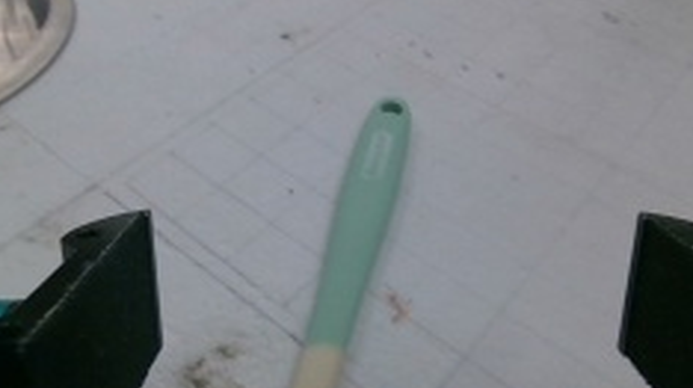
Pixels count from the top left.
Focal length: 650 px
The true width of the mint-green handle seen at x=377, y=158 is 1.7 cm.
In this image, the depth of the mint-green handle seen at x=377, y=158 is roughly 22.2 cm.
